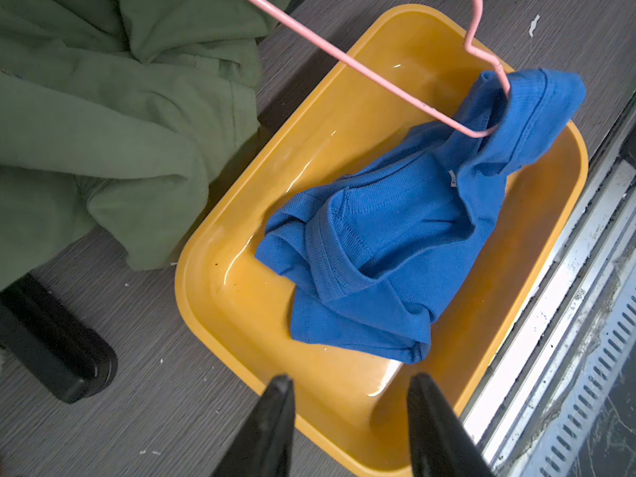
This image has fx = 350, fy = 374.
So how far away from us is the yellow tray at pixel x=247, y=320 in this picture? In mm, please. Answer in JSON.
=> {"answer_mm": 329}
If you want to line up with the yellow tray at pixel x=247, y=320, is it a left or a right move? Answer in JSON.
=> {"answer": "left"}
